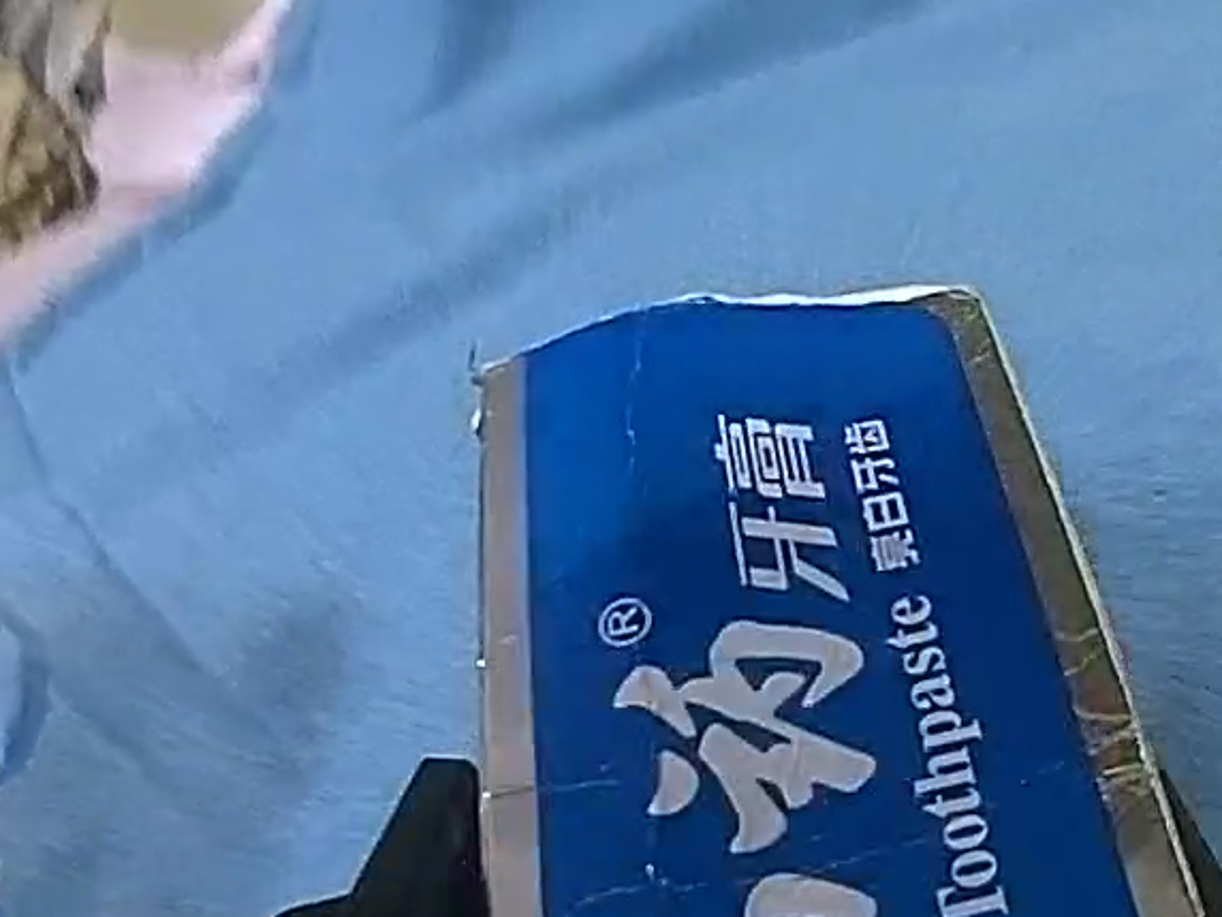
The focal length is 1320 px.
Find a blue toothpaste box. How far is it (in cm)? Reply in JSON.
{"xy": [834, 866], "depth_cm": 10.0}
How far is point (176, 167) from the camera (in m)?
0.569
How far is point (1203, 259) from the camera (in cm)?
30.5
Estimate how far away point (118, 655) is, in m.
0.313
